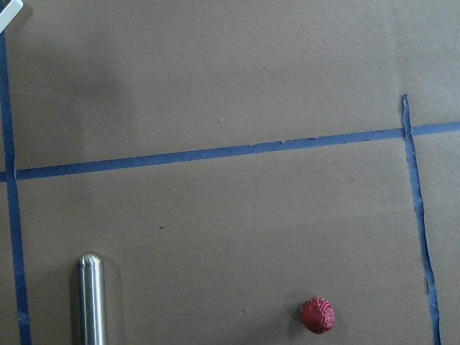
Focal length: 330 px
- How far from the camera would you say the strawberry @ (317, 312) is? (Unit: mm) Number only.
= 306
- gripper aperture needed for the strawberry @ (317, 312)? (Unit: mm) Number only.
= 31
